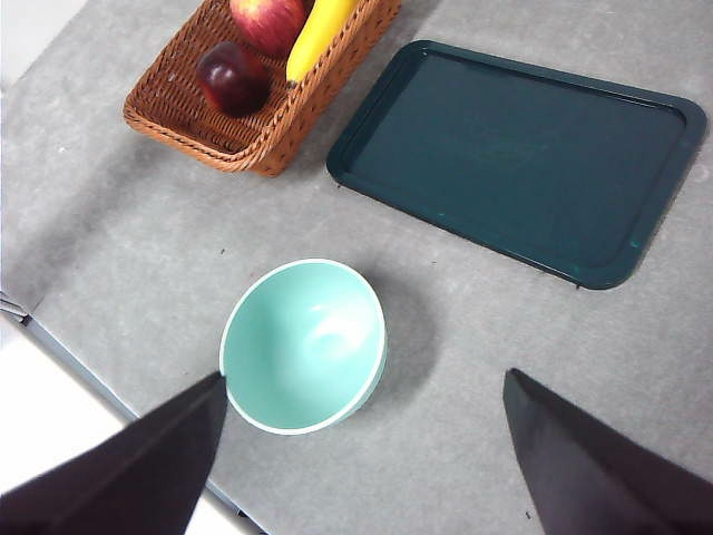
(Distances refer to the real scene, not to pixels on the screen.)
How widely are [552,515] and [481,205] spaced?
12.27 inches

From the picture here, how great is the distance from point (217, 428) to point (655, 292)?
1.013 ft

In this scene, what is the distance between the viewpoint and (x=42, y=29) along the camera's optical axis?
0.710 m

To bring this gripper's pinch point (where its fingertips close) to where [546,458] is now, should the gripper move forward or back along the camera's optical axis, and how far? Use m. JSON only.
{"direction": "back", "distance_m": 0.024}

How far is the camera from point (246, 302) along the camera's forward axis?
365 mm

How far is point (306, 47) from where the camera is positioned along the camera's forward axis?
1.490 ft

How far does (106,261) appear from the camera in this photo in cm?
50.4

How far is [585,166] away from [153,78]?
1.366 feet

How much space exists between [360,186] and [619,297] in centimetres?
21.9

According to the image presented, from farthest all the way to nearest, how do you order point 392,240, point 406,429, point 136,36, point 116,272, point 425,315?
1. point 136,36
2. point 116,272
3. point 392,240
4. point 425,315
5. point 406,429

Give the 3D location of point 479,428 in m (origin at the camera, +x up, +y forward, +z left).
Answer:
(-0.106, 0.330, -0.075)

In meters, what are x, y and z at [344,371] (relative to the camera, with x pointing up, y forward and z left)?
(-0.078, 0.370, 0.015)

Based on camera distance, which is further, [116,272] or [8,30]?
[8,30]

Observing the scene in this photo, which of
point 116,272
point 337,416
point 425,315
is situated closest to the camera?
point 337,416

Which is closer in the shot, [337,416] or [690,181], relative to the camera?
[337,416]

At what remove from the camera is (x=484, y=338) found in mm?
352

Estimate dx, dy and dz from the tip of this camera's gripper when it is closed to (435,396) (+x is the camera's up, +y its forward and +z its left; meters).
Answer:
(-0.060, 0.224, -0.047)

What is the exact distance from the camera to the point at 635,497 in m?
0.072

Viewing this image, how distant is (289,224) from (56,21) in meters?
0.554

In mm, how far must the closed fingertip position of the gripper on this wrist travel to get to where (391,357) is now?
251

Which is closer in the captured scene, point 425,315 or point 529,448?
point 529,448

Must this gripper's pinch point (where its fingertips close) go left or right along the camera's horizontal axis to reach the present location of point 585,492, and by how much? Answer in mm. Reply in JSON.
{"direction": "right", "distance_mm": 36}

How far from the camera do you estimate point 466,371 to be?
347mm

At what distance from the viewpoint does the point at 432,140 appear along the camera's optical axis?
43.1 cm

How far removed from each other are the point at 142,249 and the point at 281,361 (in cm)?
21.2

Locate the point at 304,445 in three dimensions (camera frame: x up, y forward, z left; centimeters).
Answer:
(-13.0, 36.5, 4.4)

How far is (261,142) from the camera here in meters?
0.416
